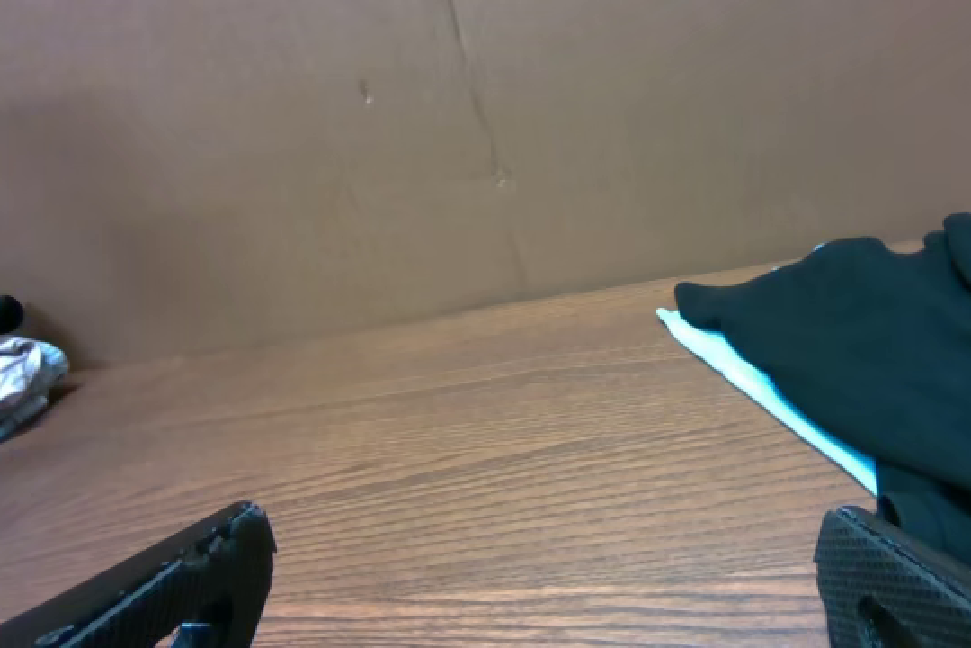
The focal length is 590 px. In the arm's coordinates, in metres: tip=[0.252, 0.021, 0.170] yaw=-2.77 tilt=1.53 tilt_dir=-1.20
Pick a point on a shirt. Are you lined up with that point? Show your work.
Shirt: pixel (943, 360)
Going straight down, the gripper lands: below the image
Gap right in the image ≈ 0.227 m
Gap up in the image ≈ 0.253 m
Image right, in the arm's axes = (cos(yaw), sin(yaw)) = (cos(-2.77), sin(-2.77)) = (-0.932, -0.363)
Image up, in the arm's axes = (-sin(yaw), cos(yaw)) = (0.363, -0.932)
Move = gap right · image right + gap up · image up = 0.227 · (-0.932, -0.363) + 0.253 · (0.363, -0.932) = (-0.120, -0.318) m
New position = tip + move = (0.252, 0.021) + (-0.120, -0.318) = (0.132, -0.297) m
Distance to move = √((-0.120)² + (-0.318)²) = 0.340 m
Lined up (within 0.02 m)? 0.340 ≥ 0.02, so no
